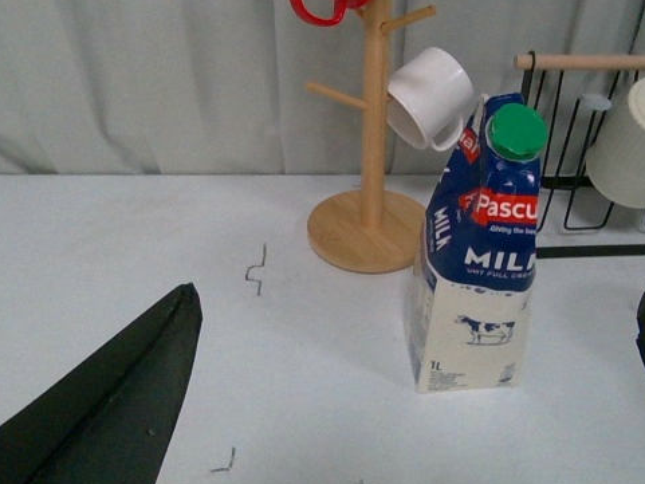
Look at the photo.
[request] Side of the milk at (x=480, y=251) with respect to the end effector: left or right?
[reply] right
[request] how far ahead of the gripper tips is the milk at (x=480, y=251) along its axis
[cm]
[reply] 16.1
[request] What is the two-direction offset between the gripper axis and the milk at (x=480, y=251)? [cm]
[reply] right: 5.9, then down: 11.7
